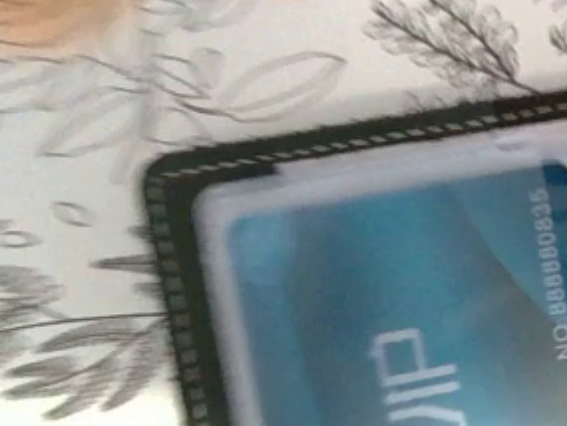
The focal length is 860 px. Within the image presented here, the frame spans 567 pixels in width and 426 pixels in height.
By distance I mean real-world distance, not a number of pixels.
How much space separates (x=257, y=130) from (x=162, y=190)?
18 millimetres

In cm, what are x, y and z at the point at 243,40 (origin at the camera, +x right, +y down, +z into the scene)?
(-0.6, -2.8, 14.5)

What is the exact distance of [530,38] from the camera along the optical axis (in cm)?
13.6

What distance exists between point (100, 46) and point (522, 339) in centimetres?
8.3

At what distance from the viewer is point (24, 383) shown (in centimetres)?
15.4

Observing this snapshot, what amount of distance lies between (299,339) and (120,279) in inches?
1.20

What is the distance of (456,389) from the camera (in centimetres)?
14.1

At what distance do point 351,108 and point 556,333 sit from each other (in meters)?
0.050

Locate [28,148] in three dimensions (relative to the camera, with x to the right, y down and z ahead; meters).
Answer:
(-0.039, -0.010, 0.152)

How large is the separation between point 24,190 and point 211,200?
0.098ft

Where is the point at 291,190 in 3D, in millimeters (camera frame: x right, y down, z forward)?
(2, -4, 144)

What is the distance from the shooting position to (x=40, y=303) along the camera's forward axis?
0.501 feet

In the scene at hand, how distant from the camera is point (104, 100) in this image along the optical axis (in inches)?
5.87

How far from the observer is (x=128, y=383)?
0.151m

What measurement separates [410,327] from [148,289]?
0.141ft

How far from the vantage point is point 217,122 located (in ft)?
0.479

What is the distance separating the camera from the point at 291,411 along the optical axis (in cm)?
14.6

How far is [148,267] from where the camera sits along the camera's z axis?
0.149 m
